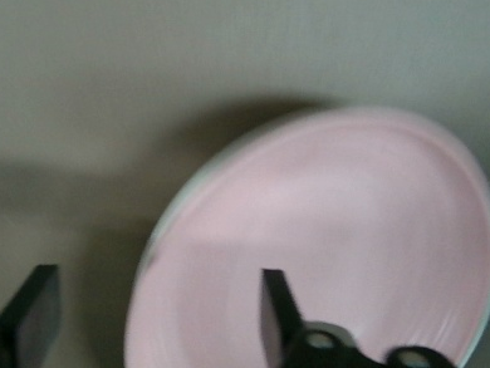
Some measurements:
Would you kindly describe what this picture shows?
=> A slightly blurry close-up shows a round, pale pink dish with a lighter rim on a greyish surface, with dark gripper fingers at the bottom edge.
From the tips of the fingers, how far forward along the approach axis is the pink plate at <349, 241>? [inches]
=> ~2.9 in
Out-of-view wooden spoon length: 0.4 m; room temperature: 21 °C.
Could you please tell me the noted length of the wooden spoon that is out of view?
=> It is 0.4 m.
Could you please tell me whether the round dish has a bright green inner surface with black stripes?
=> No, the dish's inner surface is actually a plain pale pink.
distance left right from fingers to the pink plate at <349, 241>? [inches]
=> Right by 3.5 in
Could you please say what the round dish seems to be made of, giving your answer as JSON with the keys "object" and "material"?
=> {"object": "round dish", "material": "smooth, glossy material, possibly plastic or ceramic"}
